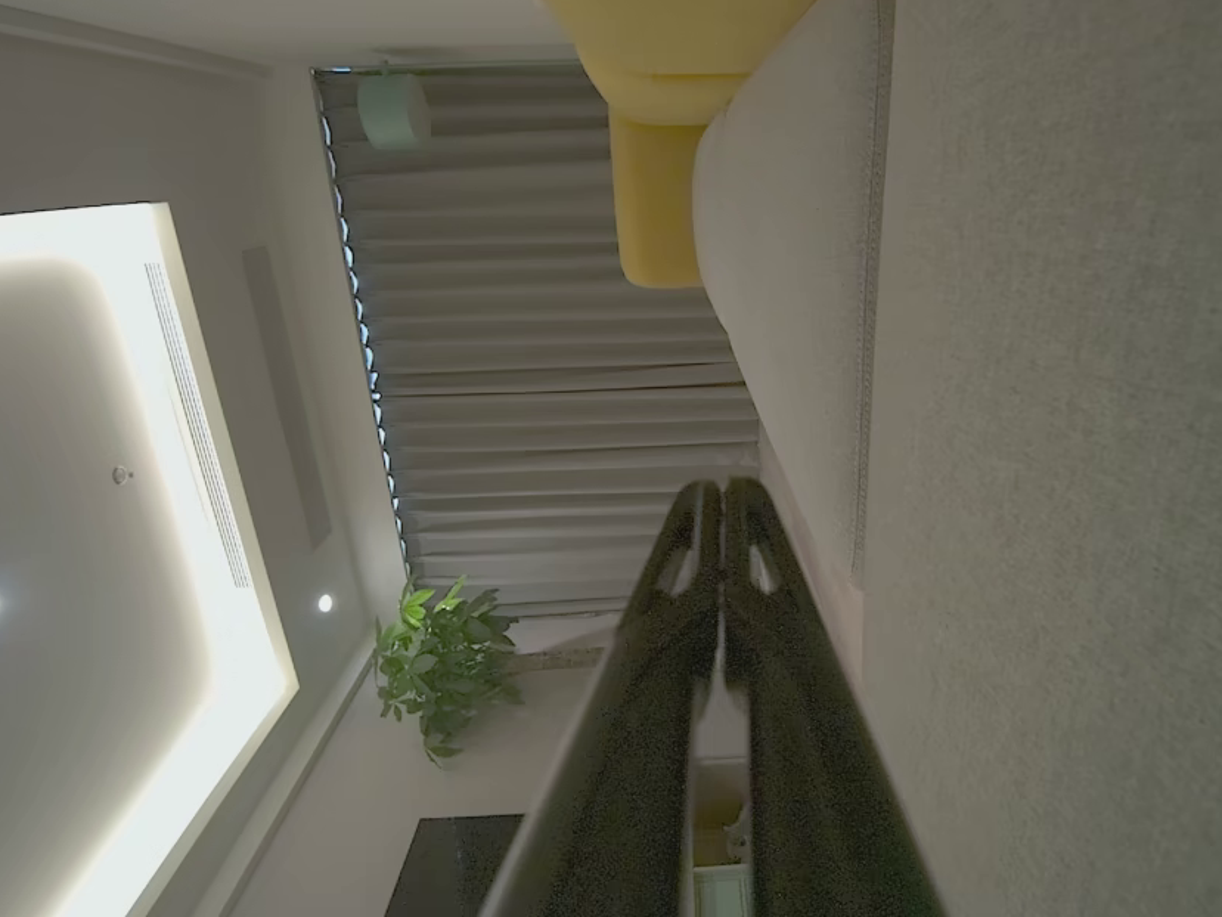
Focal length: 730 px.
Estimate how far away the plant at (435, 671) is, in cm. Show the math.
True size ≈ 55.3 cm
Endpoints: (381, 676), (505, 666)
Size in the image = sqrt((505 - 381)^2 + (676 - 666)^2) = 124 px
Depth = focal length * true size / size in the image = 730 * 55.3 / 124 = 325.6 cm
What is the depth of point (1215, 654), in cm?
15.0
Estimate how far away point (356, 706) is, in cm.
370.0
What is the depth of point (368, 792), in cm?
313.2
